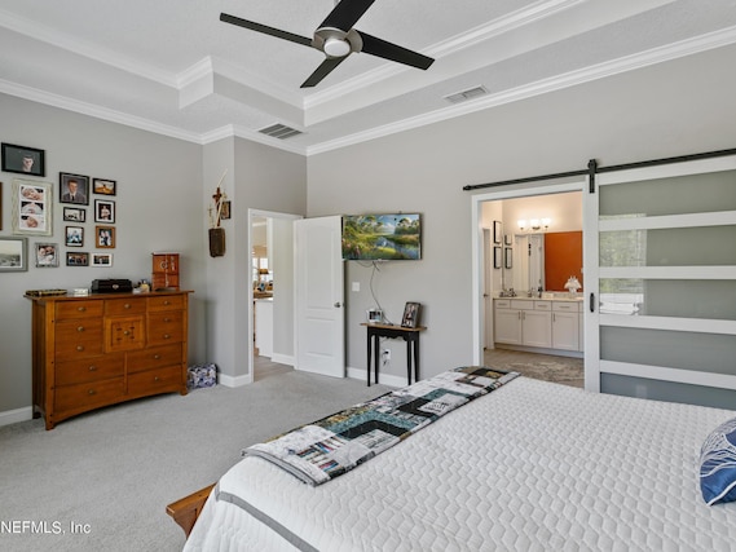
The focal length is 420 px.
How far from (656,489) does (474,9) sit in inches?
124

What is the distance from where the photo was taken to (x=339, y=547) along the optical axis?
3.59 feet

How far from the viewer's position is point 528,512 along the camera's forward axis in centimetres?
123

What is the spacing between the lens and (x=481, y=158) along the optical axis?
13.6 ft

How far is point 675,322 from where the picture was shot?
3206mm

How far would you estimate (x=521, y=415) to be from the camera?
80.0 inches

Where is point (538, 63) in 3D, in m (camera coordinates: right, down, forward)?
(1.37, -1.70, 3.36)

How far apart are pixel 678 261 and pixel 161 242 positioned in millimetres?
4955

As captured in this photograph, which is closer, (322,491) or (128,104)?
(322,491)

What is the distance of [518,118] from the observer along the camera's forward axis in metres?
3.90

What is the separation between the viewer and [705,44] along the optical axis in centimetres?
304

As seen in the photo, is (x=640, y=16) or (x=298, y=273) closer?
(x=640, y=16)

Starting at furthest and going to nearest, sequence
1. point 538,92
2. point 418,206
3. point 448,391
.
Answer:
point 418,206 > point 538,92 > point 448,391

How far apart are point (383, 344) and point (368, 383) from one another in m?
0.48

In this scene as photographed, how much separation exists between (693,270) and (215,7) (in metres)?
4.02

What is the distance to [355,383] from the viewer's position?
490 centimetres

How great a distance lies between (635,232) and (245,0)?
11.3 feet

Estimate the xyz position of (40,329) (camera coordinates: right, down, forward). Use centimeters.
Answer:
(-286, 46, 359)

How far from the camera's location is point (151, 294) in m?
4.11

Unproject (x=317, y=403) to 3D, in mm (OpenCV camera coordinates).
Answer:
(-505, 1279, 4149)

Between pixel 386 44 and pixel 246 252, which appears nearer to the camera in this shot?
pixel 386 44

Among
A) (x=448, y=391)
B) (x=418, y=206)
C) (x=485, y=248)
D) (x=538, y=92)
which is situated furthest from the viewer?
(x=485, y=248)

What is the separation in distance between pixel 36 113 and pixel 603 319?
17.5 feet
